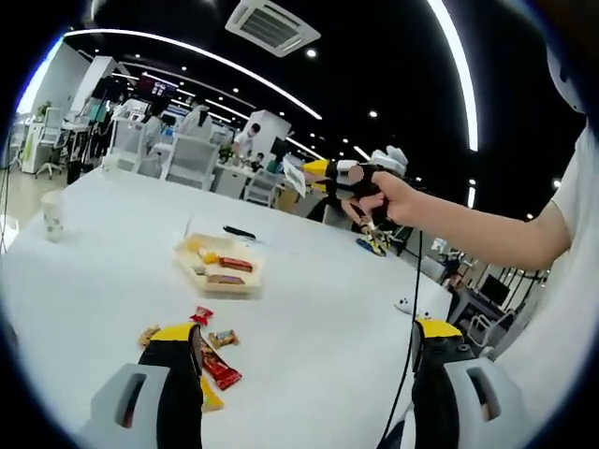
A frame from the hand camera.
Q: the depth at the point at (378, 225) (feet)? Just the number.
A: 1.0
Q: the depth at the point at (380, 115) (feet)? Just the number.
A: 10.8
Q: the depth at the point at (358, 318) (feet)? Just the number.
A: 1.6
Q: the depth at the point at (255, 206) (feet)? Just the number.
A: 3.8
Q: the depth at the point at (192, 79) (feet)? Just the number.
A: 11.7
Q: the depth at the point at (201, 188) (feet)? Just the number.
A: 5.5
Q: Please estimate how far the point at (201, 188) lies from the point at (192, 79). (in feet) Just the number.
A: 15.3
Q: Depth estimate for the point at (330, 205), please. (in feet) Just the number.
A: 5.7
